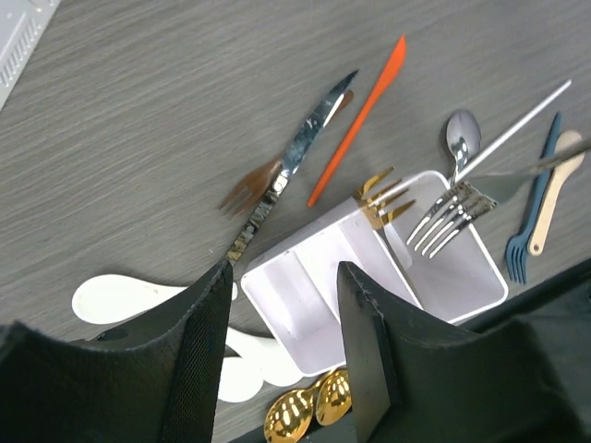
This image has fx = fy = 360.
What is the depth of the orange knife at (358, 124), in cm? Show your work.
True span ≈ 17.8 cm
Opposite edges: (313, 205), (405, 44)
Span in pixels = sqrt((405 - 313)^2 + (205 - 44)^2) = 185 px
Distance from the camera = focal length * true span / span in pixels = 360 * 17.8 / 185 = 34.6 cm
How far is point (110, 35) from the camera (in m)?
0.322
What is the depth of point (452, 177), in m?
0.352
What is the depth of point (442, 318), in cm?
24.3
